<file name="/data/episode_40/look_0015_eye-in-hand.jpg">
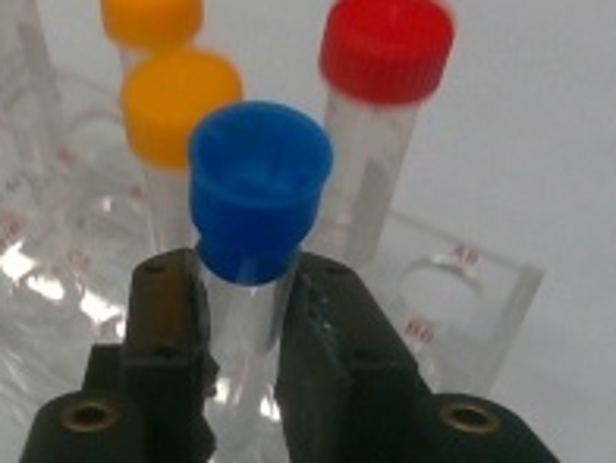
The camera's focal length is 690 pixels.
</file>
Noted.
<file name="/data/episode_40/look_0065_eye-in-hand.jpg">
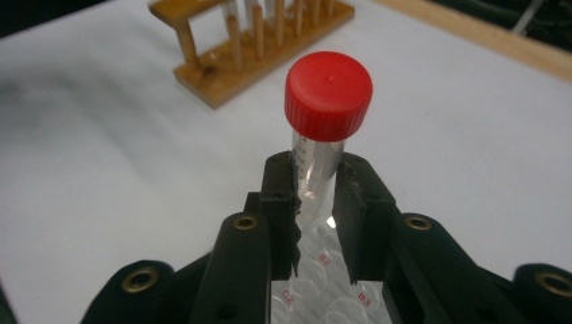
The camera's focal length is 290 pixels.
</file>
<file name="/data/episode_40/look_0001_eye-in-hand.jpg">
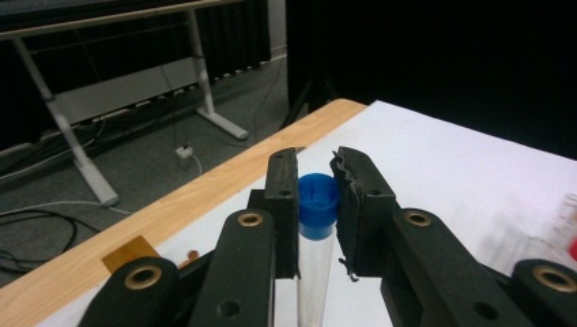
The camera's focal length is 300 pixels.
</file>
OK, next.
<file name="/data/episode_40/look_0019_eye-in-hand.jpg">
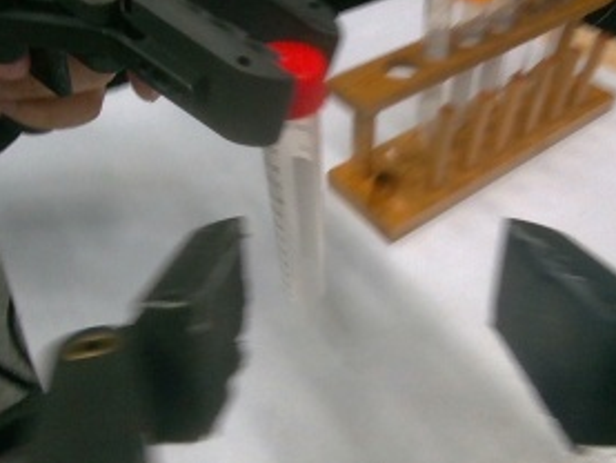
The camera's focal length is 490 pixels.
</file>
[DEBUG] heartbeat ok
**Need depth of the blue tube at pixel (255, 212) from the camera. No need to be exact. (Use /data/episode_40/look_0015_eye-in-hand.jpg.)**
7 cm.

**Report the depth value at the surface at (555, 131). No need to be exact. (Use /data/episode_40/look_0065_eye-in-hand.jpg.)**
28 cm.

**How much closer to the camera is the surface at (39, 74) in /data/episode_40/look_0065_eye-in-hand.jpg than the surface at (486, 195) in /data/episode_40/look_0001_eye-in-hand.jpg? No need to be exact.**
9 cm.

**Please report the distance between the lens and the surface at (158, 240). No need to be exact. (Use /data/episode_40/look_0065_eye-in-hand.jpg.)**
22 cm.

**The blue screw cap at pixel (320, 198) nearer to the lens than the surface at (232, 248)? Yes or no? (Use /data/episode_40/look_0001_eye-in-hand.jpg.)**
No.

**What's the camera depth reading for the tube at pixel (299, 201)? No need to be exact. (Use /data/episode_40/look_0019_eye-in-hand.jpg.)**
15 cm.

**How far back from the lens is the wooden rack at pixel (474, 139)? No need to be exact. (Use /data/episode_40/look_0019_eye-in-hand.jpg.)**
30 cm.

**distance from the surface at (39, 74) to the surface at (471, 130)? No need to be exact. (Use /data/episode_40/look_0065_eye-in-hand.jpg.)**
46 cm.

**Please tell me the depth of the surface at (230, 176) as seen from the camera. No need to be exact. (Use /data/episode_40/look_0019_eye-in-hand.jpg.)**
35 cm.

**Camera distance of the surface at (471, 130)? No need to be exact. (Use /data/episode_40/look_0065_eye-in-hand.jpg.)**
28 cm.

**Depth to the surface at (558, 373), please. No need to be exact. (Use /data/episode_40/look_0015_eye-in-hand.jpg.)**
23 cm.

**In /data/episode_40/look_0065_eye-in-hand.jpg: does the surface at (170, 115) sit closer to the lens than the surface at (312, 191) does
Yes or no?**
No.

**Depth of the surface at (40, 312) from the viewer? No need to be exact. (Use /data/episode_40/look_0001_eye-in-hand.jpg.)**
31 cm.

